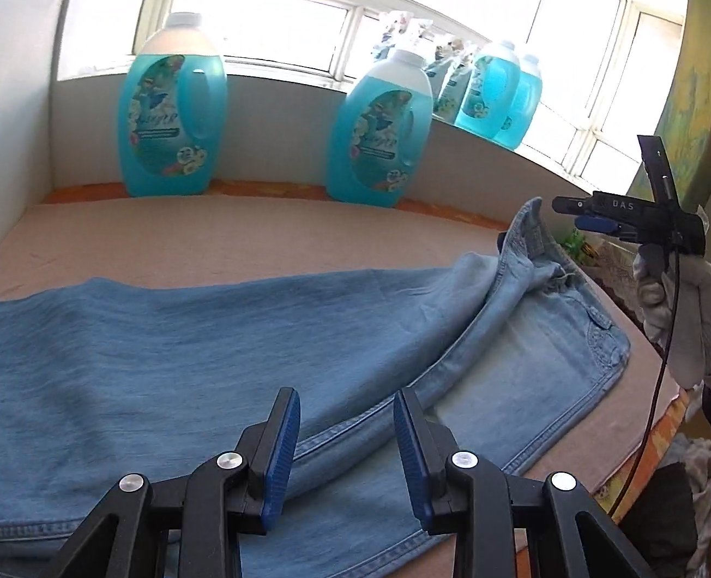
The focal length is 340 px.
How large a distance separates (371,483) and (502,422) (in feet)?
0.425

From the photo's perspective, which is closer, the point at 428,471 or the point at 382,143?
the point at 428,471

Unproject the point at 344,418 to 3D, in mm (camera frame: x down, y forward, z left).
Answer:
(81, 201, 7)

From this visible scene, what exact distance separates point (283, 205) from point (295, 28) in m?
0.884

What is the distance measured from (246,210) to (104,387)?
315mm

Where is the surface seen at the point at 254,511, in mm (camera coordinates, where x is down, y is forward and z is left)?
(49, 60, 22)

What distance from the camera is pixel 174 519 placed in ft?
0.187

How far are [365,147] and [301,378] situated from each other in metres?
0.391

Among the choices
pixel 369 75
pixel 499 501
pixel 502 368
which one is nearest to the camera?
pixel 499 501

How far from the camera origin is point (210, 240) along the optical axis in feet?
1.144

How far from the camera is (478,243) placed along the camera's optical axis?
56.6cm

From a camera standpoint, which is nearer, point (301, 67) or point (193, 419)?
point (193, 419)

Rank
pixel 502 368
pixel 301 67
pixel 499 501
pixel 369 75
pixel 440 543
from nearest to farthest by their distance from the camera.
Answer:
pixel 499 501
pixel 440 543
pixel 502 368
pixel 369 75
pixel 301 67

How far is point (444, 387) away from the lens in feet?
0.829

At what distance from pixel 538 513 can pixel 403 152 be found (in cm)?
53.2

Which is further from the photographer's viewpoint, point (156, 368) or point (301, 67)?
point (301, 67)

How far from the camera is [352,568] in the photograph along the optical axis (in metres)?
0.128

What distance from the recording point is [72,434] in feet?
0.417

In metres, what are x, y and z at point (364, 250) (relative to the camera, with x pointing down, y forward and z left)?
(-0.047, 0.412, -0.011)

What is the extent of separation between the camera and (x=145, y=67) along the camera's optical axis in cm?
30.9

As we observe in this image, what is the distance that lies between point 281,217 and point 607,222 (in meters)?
0.373

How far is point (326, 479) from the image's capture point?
169 mm

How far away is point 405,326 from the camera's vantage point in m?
0.293
